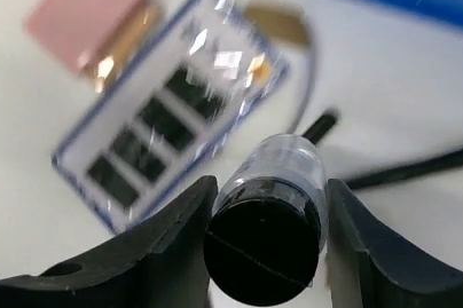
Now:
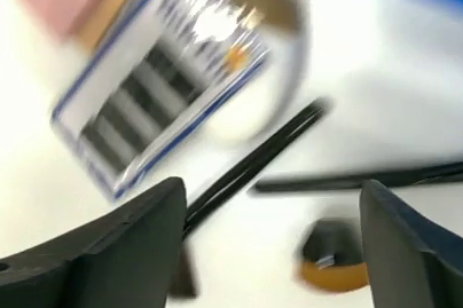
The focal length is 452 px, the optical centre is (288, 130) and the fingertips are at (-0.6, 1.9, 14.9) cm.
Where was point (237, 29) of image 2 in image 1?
[258, 45]
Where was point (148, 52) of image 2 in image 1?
[168, 76]
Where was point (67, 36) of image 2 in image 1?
[81, 71]
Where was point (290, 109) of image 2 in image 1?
[306, 119]
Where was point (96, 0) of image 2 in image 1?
[114, 34]
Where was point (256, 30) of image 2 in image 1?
[275, 45]
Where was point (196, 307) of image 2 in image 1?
out of view
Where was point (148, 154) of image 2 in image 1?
[164, 178]
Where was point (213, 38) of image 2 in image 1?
[235, 56]
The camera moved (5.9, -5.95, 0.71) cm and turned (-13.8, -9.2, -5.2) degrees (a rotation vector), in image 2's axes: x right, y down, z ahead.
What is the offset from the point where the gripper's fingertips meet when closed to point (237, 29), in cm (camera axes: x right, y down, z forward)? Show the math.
In image 1: (258, 45)
Lens distortion: small
Without the rotation = (258, 45) rotated by (13.8, 9.2, 5.2) degrees = (345, -75)
Parallax in x = 345 - 237 = 108 px
Pixels from centre = 345 - 288 = 57 px
Depth = (focal length * move right - pixels from centre * move ahead) / parallax = (452 * 5.9 - 57 * 0.71) / 108 = (2666.8 - 40.47) / 108 = 2626.33 / 108 = 24.3 cm
Right of the camera = (x - centre x) * depth / focal length = (237 - 288) * 24.3 / 452 = -2.7 cm
Down from the camera = (y - centre y) * depth / focal length = (29 - 130) * 24.3 / 452 = -5.4 cm
From the fingertips = (right, down, depth) - fingertips = (-2.7, -5.4, 24.3) - (-0.6, 1.9, 14.9) = (-2.1, -7.3, 9.4) cm
Would closing now pinch that exact spot? no
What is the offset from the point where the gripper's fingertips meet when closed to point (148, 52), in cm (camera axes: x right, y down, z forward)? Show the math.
In image 1: (168, 76)
Lens distortion: small
Without the rotation = (168, 76) rotated by (13.8, 9.2, 5.2) degrees = (249, -45)
Parallax in x = 249 - 148 = 101 px
Pixels from centre = 249 - 288 = -39 px
Depth = (focal length * move right - pixels from centre * move ahead) / parallax = (452 * 5.9 - (-39) * 0.71) / 101 = (2666.8 - (-27.69)) / 101 = 2694.49 / 101 = 26.7 cm
Right of the camera = (x - centre x) * depth / focal length = (148 - 288) * 26.7 / 452 = -8.3 cm
Down from the camera = (y - centre y) * depth / focal length = (52 - 130) * 26.7 / 452 = -4.6 cm
From the fingertips = (right, down, depth) - fingertips = (-8.3, -4.6, 26.7) - (-0.6, 1.9, 14.9) = (-7.7, -6.5, 11.8) cm
Would closing now pinch that exact spot? no
